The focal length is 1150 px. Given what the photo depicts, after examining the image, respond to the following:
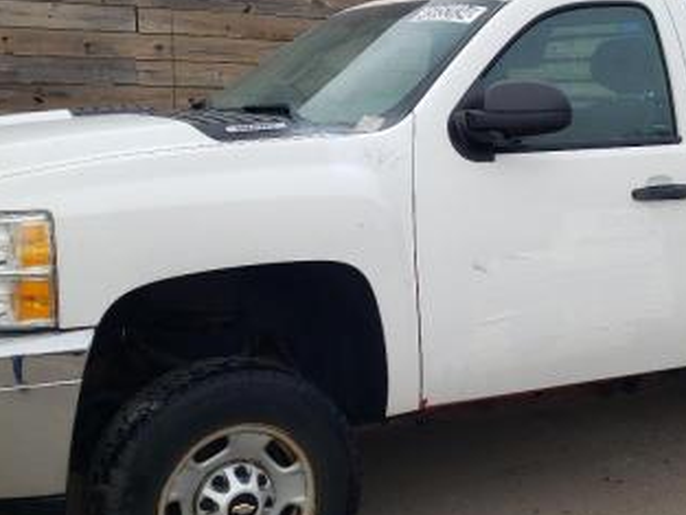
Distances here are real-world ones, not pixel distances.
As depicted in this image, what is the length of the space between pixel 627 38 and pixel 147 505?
2342 mm

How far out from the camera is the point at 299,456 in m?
3.43

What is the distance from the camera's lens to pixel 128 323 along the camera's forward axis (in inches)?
138

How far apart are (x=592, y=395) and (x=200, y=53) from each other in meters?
3.89

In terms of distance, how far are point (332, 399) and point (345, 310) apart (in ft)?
0.98

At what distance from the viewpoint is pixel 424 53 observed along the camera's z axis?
153 inches

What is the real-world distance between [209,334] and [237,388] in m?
0.47

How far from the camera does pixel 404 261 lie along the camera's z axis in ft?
11.7

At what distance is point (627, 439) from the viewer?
5100mm

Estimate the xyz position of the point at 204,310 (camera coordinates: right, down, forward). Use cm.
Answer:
(-42, 16, 361)

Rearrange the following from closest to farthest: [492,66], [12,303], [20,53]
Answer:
[12,303], [492,66], [20,53]

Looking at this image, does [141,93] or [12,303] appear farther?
[141,93]

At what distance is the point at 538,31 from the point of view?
3940 millimetres

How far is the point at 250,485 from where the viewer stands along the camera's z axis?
3.36 meters

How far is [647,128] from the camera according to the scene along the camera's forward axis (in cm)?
408

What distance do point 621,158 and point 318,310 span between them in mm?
1176

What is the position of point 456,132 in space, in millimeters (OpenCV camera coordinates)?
(361, -396, 3641)

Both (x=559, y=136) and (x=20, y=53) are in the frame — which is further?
(x=20, y=53)

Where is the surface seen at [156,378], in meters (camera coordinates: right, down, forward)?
(-0.56, 0.37, 3.59)

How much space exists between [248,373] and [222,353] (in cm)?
43

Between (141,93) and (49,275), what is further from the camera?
(141,93)

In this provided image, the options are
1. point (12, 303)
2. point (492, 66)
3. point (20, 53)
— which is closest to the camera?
point (12, 303)

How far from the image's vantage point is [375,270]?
352 cm
